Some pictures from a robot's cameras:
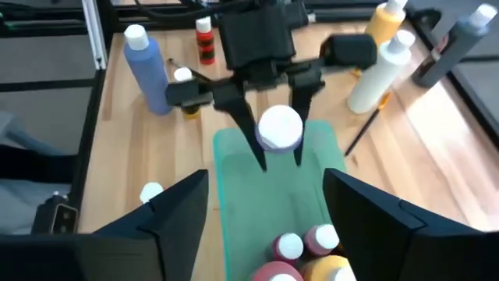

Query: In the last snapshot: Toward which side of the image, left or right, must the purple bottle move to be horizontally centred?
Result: Right.
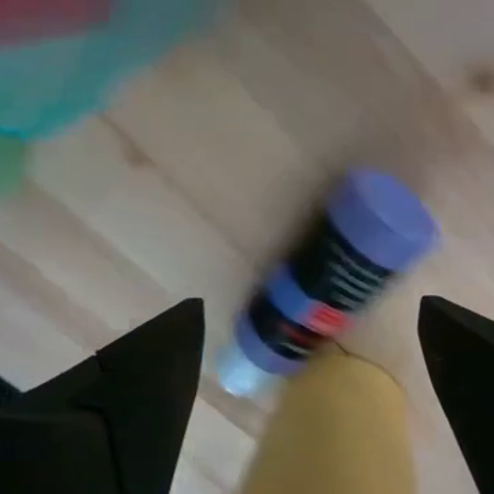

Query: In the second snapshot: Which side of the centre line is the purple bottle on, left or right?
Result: Right.
